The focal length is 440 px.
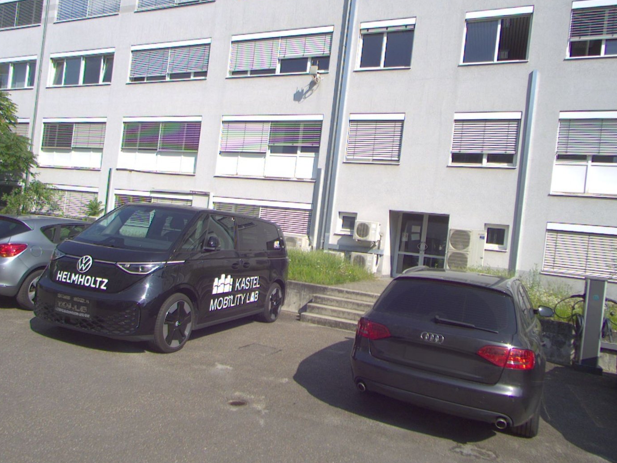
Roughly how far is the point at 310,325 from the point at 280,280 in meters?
1.02

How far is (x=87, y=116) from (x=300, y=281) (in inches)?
624

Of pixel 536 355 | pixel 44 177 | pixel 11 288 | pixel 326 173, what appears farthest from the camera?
pixel 44 177

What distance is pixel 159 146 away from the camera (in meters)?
18.7

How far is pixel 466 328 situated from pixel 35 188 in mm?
20353

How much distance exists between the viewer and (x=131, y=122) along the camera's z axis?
19.5 meters

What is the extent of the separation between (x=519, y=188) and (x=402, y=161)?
11.7ft

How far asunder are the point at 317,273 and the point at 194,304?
190 inches

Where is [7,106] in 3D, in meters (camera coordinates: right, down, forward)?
(-13.50, -5.39, 19.75)

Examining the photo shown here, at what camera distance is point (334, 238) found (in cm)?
1526

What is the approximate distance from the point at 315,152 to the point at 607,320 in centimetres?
1067

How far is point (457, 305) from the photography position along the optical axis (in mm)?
4156

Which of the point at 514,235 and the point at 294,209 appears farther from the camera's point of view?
the point at 294,209

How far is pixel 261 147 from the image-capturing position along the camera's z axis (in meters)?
16.7

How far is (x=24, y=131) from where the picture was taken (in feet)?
72.6

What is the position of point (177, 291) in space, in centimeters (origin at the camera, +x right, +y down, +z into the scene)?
(-169, 75, 564)

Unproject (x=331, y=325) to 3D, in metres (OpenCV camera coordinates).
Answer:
(0.44, 1.76, 8.52)

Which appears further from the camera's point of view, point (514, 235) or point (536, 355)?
point (514, 235)

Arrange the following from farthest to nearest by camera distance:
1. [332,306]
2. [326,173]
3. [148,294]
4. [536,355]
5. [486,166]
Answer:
[326,173], [486,166], [332,306], [148,294], [536,355]

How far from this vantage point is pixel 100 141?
20.0 meters

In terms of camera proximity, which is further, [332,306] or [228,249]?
[332,306]

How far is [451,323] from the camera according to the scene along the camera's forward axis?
3793mm

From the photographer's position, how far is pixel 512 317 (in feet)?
12.6
